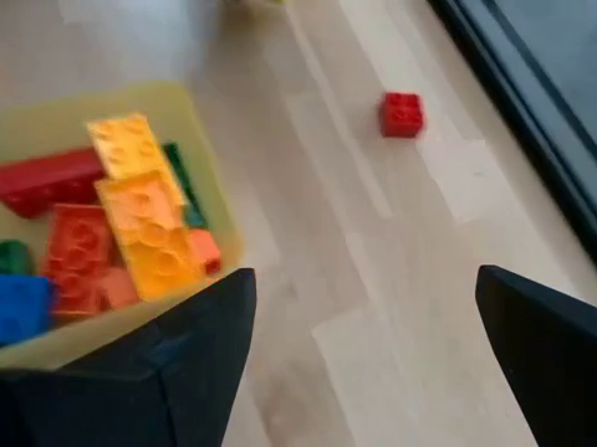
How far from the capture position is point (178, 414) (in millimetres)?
66

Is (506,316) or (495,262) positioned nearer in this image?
(506,316)

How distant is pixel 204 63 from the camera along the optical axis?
332mm

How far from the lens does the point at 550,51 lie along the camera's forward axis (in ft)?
5.750

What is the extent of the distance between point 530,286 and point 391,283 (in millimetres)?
201

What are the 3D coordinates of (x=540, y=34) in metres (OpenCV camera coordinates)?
(1.128, -0.885, 1.795)

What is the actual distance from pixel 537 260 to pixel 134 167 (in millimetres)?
301

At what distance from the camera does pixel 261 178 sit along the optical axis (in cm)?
30.1

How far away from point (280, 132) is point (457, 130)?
15.7cm

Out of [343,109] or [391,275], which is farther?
[343,109]

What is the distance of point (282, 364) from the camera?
25.4 cm

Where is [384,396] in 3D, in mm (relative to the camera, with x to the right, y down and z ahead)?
(56, 112, 255)

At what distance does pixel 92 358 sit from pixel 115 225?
15.3cm

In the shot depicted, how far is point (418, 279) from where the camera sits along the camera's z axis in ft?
0.948

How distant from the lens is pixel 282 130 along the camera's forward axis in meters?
0.319

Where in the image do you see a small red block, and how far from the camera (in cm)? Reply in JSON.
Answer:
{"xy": [401, 113], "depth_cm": 31.9}

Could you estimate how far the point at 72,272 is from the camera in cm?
23.3

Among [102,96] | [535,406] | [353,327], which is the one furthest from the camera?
[353,327]
